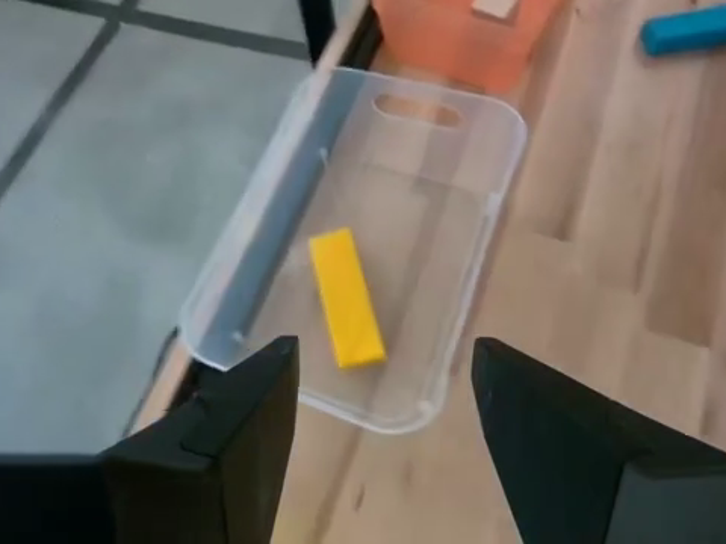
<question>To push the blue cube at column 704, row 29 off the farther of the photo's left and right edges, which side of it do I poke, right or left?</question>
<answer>right</answer>
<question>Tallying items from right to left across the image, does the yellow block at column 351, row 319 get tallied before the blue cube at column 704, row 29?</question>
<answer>no</answer>
